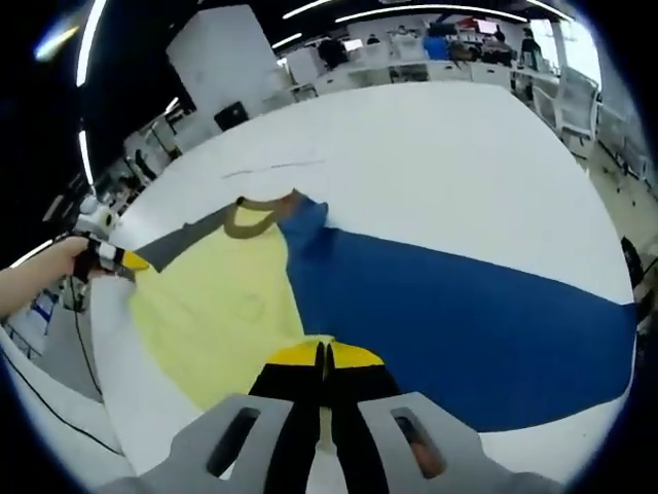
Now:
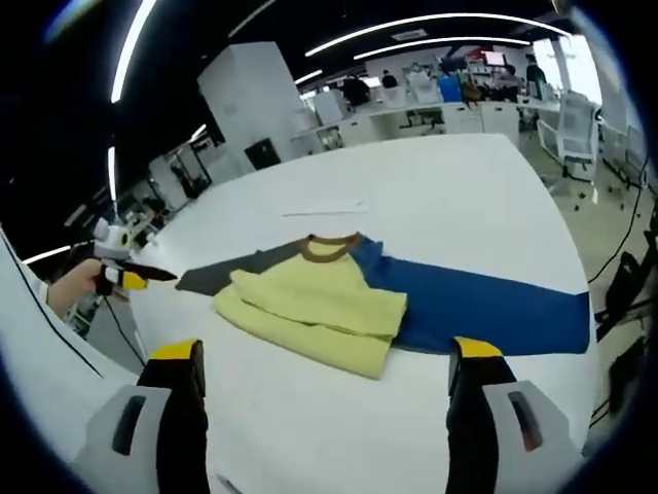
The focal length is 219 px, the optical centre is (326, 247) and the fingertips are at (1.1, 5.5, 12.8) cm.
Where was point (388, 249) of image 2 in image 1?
[335, 217]
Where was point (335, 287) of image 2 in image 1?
[248, 279]
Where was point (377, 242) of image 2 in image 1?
[320, 204]
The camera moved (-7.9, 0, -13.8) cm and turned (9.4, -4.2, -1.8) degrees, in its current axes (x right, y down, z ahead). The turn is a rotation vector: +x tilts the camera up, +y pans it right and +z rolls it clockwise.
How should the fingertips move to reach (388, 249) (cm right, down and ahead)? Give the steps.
Match in image 1: (335, 217)
Lens distortion: small
Corrected for the turn = (335, 217) rotated by (-9.4, 4.2, 1.8) degrees = (351, 254)
Shift in x = 351 - 388 = -37 px
Pixels from centre = 351 - 326 = 25 px
Depth = (focal length · move right - pixels from centre · move ahead) / shift = (219 · (-7.9) - 25 · (-13.8)) / (-37) = (-1730.1 - (-345)) / (-37) = -1385.1 / (-37) = 37.4 cm
Right of the camera ≈ 10.9 cm
Down from the camera ≈ 0.4 cm
From the fingertips = (right, down, depth) - fingertips = (10.9, 0.4, 37.4) - (1.1, 5.5, 12.8) = (9.8, -5.1, 24.6) cm
Would closing now pinch that exact spot? no
